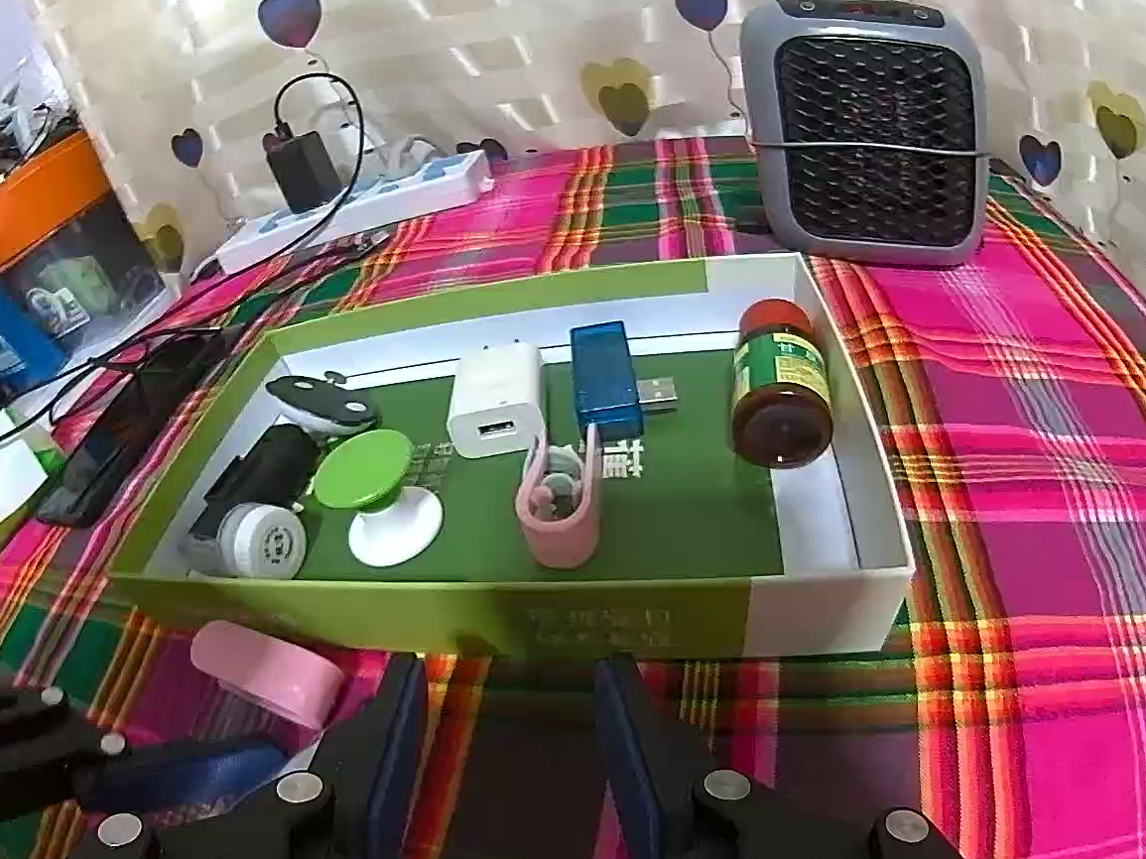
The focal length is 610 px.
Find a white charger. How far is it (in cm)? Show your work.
Location: (496, 399)
Edge pixels: (451, 403), (544, 396)
Size in pixels = sqrt((544 - 451)**2 + (403 - 396)**2) = 93 px
Actual size ~ 3.3 cm
Depth = focal length * actual size / size in pixels = 610 * 3.3 / 93 = 21.6 cm
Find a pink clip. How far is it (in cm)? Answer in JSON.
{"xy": [562, 543], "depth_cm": 16.5}
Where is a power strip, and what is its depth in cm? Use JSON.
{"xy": [451, 180], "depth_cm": 40.8}
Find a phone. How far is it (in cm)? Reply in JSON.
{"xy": [76, 498], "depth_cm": 28.4}
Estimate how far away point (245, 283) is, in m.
0.459
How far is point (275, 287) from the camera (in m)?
0.418
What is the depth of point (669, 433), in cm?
19.8
